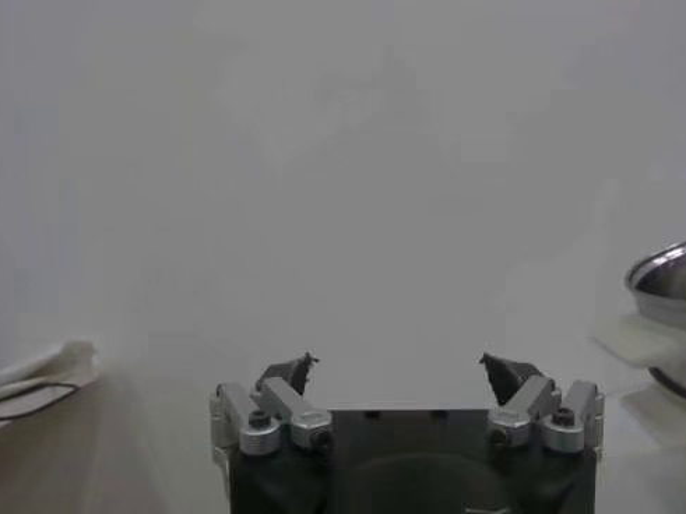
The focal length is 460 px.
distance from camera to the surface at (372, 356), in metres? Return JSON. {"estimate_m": 0.643}
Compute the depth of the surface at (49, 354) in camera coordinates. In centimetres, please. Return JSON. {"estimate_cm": 62.4}
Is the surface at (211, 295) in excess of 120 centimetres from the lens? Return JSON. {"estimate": false}
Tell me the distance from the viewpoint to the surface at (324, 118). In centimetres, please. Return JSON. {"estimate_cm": 60.1}
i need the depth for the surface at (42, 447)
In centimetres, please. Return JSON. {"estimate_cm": 70.2}
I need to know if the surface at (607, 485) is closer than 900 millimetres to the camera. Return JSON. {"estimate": true}
